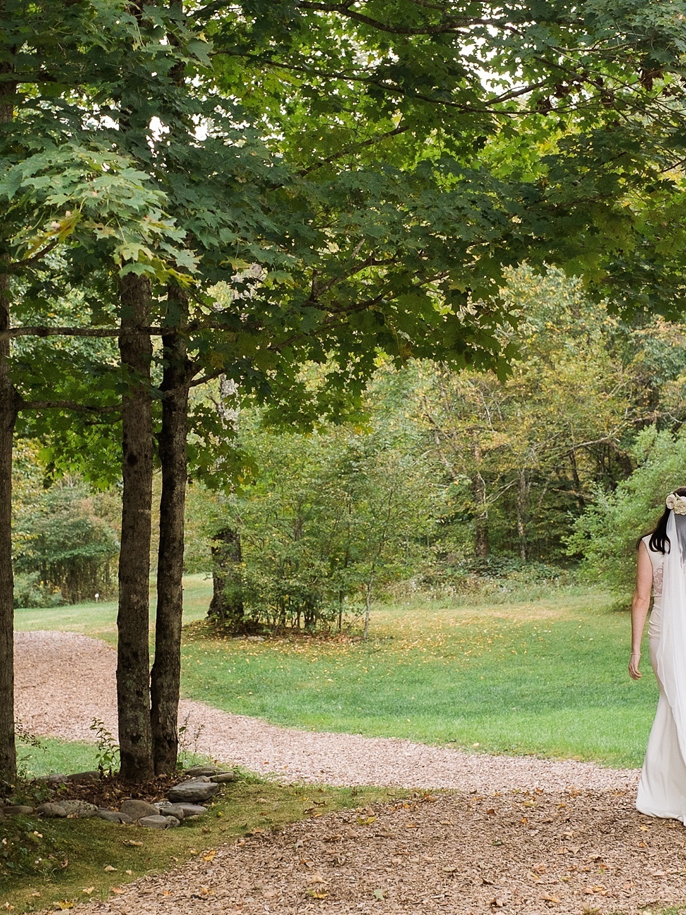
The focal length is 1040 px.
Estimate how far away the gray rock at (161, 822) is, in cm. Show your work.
Endpoints: (137, 820), (180, 823)
True span: about 30.5 cm
Span in the image = sqrt((180 - 137)^2 + (823 - 820)^2) = 43 px
Distance = focal length * true span / span in the image = 1040 * 30.5 / 43 = 737.7 cm
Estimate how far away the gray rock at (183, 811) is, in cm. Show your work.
Endpoints: (154, 806), (207, 809)
True span: about 39.6 cm
Span in the image = sqrt((207 - 154)^2 + (809 - 806)^2) = 53 px
Distance = focal length * true span / span in the image = 1040 * 39.6 / 53 = 777.1 cm
